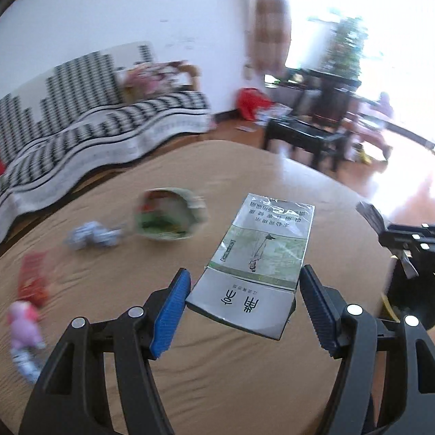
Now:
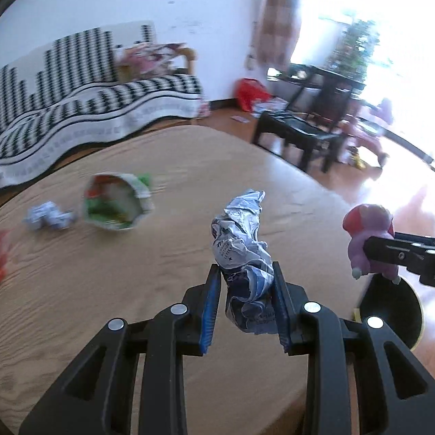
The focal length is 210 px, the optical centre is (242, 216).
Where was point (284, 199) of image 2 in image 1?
[310, 199]
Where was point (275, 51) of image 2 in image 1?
[270, 58]
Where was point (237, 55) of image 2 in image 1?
[234, 66]
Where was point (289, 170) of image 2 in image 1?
[308, 172]
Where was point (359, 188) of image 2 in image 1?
[368, 182]
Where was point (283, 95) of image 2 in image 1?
[284, 101]
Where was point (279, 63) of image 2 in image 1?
[275, 70]
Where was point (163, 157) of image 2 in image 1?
[194, 172]
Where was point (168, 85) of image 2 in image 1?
[176, 103]
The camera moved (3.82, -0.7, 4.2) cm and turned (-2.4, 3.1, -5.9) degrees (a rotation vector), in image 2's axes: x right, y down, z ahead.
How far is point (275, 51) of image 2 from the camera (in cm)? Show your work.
Match in image 1: (270, 58)
Lens distortion: too large to triangulate
Depth by eye ≈ 168.3 cm
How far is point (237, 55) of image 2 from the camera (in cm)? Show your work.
Match in image 1: (234, 66)
Lens distortion: too large to triangulate
Depth by eye ≈ 167.8 cm
